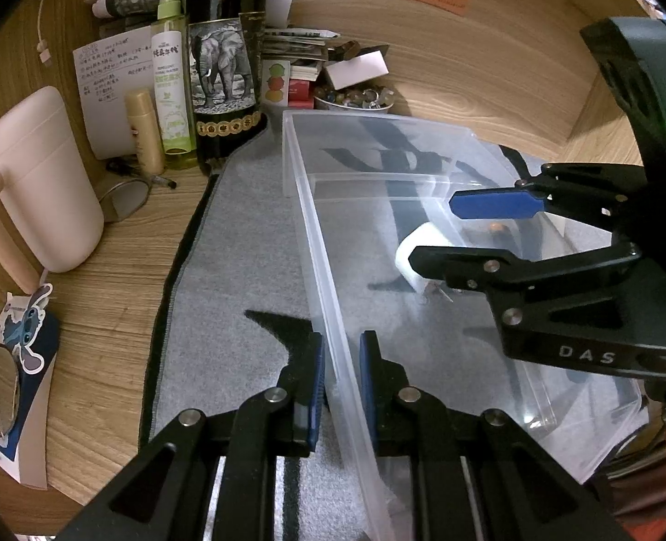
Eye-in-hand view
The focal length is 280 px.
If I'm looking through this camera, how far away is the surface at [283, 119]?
17.2cm
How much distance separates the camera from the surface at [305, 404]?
7.4cm
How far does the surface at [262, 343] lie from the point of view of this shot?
15.6cm
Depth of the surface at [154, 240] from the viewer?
20.6cm
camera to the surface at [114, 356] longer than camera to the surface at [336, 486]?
yes
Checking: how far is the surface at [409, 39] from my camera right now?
29.3cm
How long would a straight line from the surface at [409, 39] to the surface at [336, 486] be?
48.8cm
